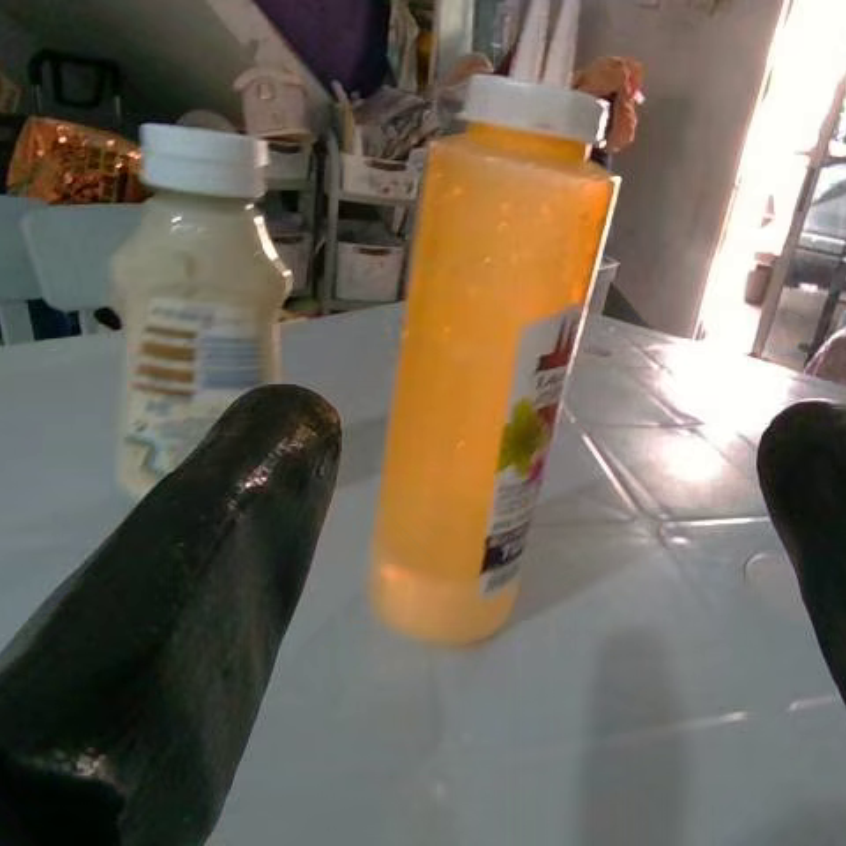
- Estimate the bottle near x=489, y=351's real width, not how big it looks in the image. I need it in centimetres. Just the number.
= 4.8
- Range to the bottle near x=489, y=351, in centimetres? Just the number.
= 19.0
- What does the bottle near x=489, y=351 measure lengthwise, in centimetres? Just the number.
= 16.6
